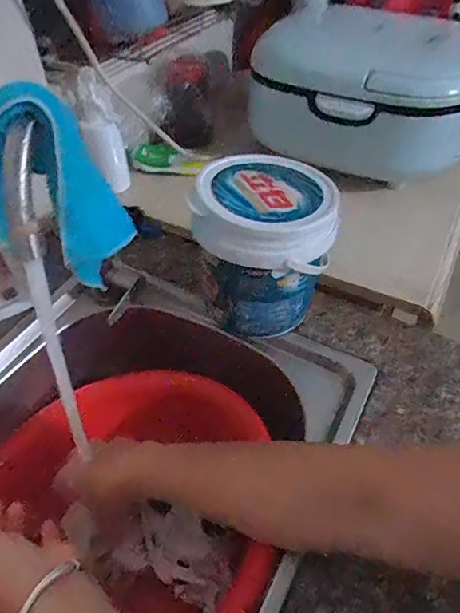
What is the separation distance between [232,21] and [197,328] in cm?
59.0

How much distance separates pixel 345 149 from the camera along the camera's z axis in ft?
2.098

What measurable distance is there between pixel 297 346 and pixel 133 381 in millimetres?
205

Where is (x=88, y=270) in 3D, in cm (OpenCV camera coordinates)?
(-13.4, -3.4, 43.1)

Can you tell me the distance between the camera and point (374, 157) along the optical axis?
635mm

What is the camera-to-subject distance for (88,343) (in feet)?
1.831

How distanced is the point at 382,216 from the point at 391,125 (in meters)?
0.197

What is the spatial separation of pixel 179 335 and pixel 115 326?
0.080 metres

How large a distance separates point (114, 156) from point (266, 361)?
0.371 metres

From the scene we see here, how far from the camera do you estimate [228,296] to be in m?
0.470

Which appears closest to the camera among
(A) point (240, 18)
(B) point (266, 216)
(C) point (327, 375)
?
(B) point (266, 216)

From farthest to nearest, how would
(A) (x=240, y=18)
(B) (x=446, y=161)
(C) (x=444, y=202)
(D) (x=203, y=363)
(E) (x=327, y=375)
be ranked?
(A) (x=240, y=18) → (C) (x=444, y=202) → (B) (x=446, y=161) → (D) (x=203, y=363) → (E) (x=327, y=375)

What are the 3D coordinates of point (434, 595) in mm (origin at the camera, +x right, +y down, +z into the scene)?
(150, 213, 335)

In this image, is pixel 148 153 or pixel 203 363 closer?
pixel 203 363

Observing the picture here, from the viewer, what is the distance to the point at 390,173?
0.654m

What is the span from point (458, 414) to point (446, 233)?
39.4cm

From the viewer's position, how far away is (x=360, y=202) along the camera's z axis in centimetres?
72.6

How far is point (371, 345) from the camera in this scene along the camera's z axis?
0.504 meters

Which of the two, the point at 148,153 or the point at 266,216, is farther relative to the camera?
the point at 148,153

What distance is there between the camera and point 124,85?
0.651 meters

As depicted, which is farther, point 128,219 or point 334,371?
point 334,371

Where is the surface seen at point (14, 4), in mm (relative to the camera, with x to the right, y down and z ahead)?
(-229, -322, 485)

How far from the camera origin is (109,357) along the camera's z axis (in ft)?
1.842
